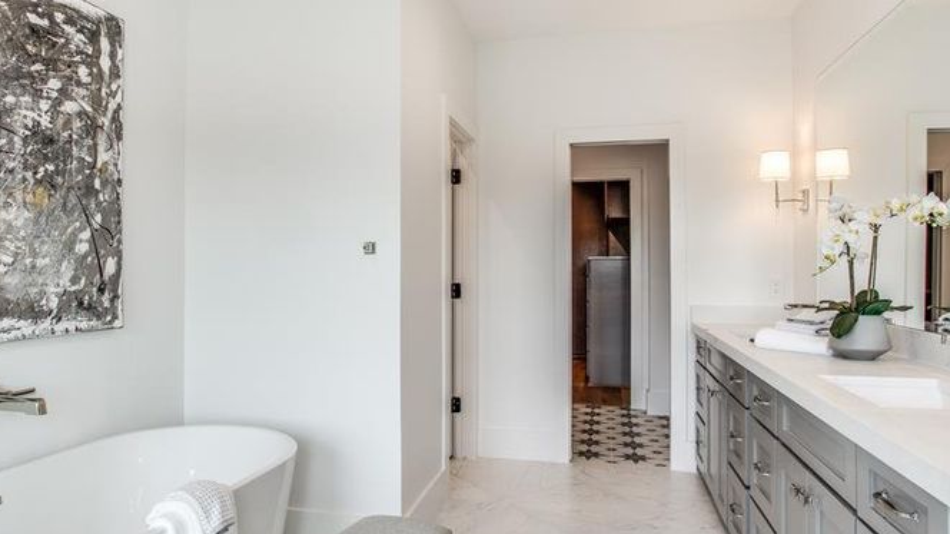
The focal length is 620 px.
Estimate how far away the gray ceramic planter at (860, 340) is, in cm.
222.3
